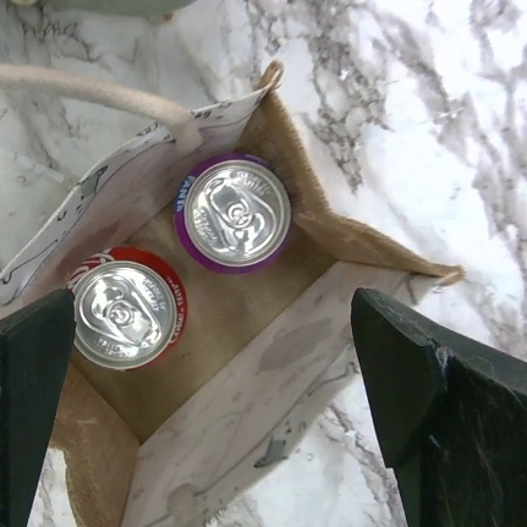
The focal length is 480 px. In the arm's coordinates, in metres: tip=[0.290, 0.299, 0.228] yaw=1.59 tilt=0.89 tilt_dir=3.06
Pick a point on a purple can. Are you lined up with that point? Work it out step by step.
Purple can: pixel (231, 207)
Spot straight below the gripper: (186, 264)
Error right in the picture ~ 0.018 m
Error up in the picture ~ 0.034 m
Picture right, in the arm's axes = (cos(yaw), sin(yaw)) = (cos(1.59), sin(1.59)) = (-0.019, 1.000)
Picture up, in the arm's axes = (-sin(yaw), cos(yaw)) = (-1.000, -0.019)
Move = error right * picture right + error up * picture up = 0.018 * (-0.019, 1.000) + 0.034 * (-1.000, -0.019) = (-0.034, 0.017) m
Target = tip + move = (0.290, 0.299) + (-0.034, 0.017) = (0.256, 0.316) m
Length of the move = sqrt((-0.034)**2 + 0.017**2) = 0.038 m
Lined up (within 0.02 m)? 0.038 >= 0.02, so no
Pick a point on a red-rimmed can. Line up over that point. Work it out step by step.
Red-rimmed can: pixel (128, 292)
Spot straight below the gripper: (186, 264)
Error right in the picture ~ -0.033 m
Error up in the picture ~ -0.008 m
Picture right, in the arm's axes = (cos(yaw), sin(yaw)) = (cos(1.59), sin(1.59)) = (-0.019, 1.000)
Picture up, in the arm's axes = (-sin(yaw), cos(yaw)) = (-1.000, -0.019)
Move = error right * picture right + error up * picture up = -0.033 * (-0.019, 1.000) + (-0.008) * (-1.000, -0.019) = (0.009, -0.033) m
Target = tip + move = (0.290, 0.299) + (0.009, -0.033) = (0.299, 0.266) m
Length of the move = sqrt(0.009**2 + (-0.033)**2) = 0.034 m
Lined up before the move (within 0.02 m)? 0.034 >= 0.02, so no
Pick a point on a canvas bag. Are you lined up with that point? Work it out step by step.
Canvas bag: pixel (162, 442)
Spot straight below the gripper: (186, 264)
Error right in the picture ~ -0.018 m
Error up in the picture ~ -0.116 m
Picture right, in the arm's axes = (cos(yaw), sin(yaw)) = (cos(1.59), sin(1.59)) = (-0.019, 1.000)
Picture up, in the arm's axes = (-sin(yaw), cos(yaw)) = (-1.000, -0.019)
Move = error right * picture right + error up * picture up = -0.018 * (-0.019, 1.000) + (-0.116) * (-1.000, -0.019) = (0.116, -0.016) m
Target = tip + move = (0.290, 0.299) + (0.116, -0.016) = (0.406, 0.283) m
Length of the move = sqrt(0.116**2 + (-0.016)**2) = 0.117 m
Lined up (within 0.02 m)? 0.117 >= 0.02, so no
